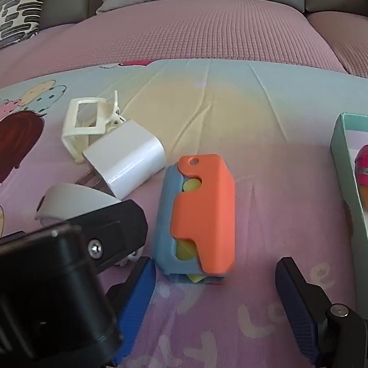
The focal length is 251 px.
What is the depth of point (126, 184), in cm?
14.5
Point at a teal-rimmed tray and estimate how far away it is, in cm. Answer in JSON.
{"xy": [350, 193], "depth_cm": 12.4}
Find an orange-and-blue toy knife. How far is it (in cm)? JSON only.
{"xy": [196, 222], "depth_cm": 12.0}
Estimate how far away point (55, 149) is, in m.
0.18
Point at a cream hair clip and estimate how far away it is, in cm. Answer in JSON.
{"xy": [86, 126], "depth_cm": 16.3}
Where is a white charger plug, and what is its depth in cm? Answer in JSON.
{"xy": [125, 159], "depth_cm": 14.2}
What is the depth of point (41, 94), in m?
0.25
